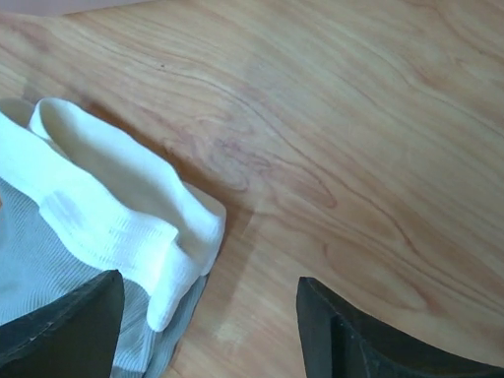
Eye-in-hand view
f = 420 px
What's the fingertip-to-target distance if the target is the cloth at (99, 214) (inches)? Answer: about 2.6 inches
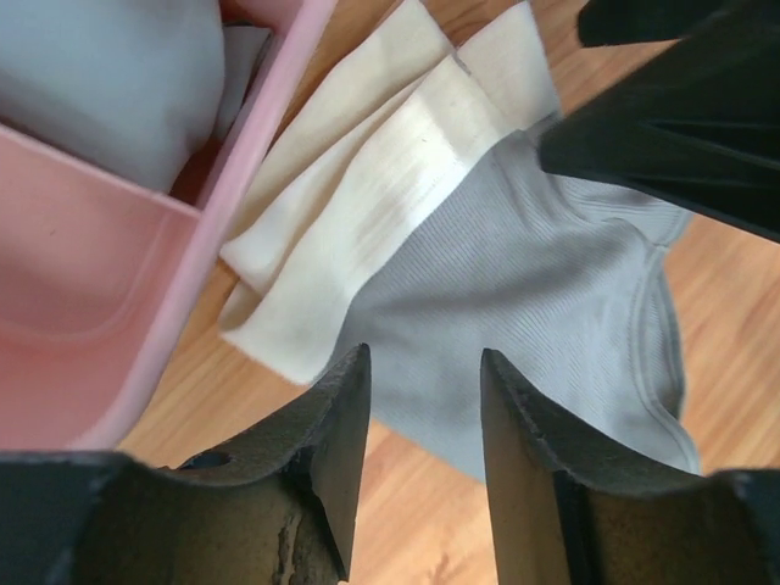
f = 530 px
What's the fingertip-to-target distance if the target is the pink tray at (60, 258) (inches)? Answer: about 4.6 inches
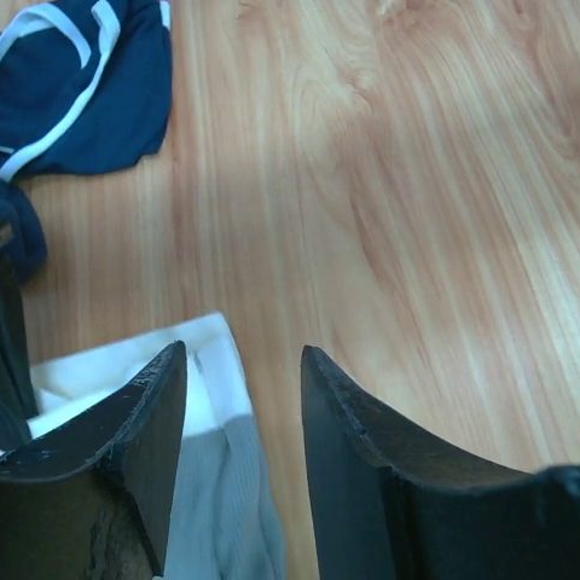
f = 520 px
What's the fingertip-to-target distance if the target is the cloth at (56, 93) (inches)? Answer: about 9.5 inches
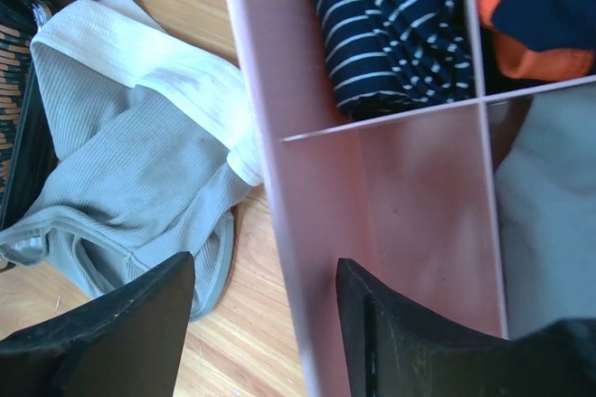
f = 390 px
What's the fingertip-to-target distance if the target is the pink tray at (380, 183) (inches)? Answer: about 2.9 inches
